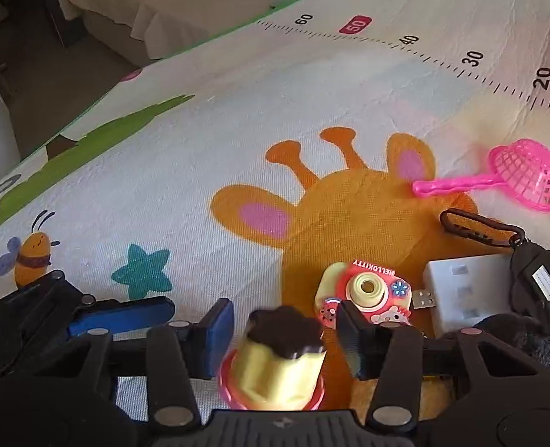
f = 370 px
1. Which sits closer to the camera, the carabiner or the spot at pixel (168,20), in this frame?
The carabiner is closest.
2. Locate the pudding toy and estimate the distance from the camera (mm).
(278,369), 130 millimetres
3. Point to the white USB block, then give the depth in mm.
(459,289), 202 millimetres
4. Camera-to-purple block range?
I can't see the purple block here.
